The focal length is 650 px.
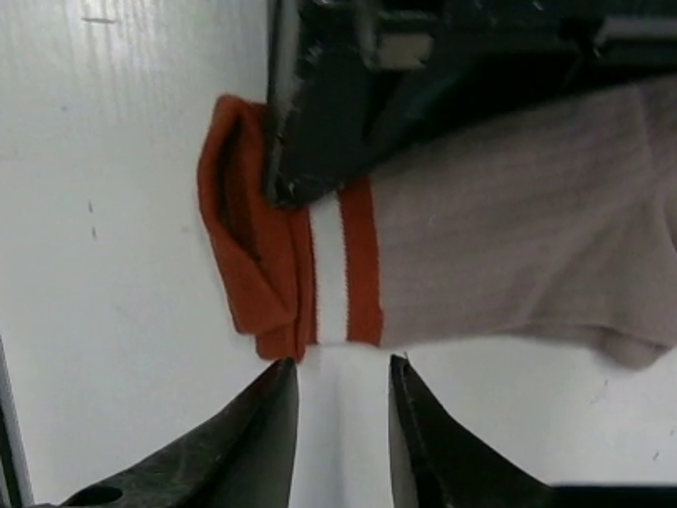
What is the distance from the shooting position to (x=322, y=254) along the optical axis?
0.202 metres

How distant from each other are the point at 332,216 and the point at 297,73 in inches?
3.13

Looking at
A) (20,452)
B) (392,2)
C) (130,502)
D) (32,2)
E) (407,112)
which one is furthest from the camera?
(20,452)

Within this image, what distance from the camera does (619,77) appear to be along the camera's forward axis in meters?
0.144

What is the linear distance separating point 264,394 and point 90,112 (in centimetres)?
11.8

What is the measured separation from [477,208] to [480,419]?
0.239ft

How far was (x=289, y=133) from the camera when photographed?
147 millimetres

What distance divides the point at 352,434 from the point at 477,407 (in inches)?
1.71

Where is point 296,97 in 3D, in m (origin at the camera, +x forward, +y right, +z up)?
(0.130, -0.008, 0.030)

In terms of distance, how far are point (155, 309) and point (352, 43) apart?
121 millimetres

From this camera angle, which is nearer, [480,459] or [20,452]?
[480,459]

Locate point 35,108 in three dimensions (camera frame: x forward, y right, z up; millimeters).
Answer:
(194, -88, 42)

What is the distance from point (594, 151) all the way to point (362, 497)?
13.9cm

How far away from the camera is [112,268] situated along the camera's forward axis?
20.3 cm

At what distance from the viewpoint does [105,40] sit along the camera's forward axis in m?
0.193

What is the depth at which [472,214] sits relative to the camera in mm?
204

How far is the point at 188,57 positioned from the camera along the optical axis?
195 mm

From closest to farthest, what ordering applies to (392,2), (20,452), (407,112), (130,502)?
(130,502) < (392,2) < (407,112) < (20,452)

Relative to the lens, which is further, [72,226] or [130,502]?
[72,226]

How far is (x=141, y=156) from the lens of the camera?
199mm

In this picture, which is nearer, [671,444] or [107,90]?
[107,90]

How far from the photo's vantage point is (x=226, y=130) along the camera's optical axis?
0.180 meters

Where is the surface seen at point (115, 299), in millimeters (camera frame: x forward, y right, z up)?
(205, -69, -14)
